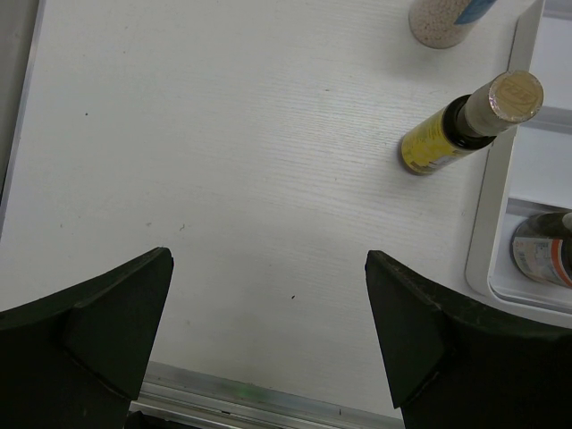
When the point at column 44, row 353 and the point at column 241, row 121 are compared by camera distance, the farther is the point at column 241, row 121.
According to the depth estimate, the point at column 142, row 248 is 34.8cm from the camera.
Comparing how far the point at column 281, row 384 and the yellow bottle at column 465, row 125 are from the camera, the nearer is the yellow bottle at column 465, row 125.
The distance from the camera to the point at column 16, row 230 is 36.1cm.
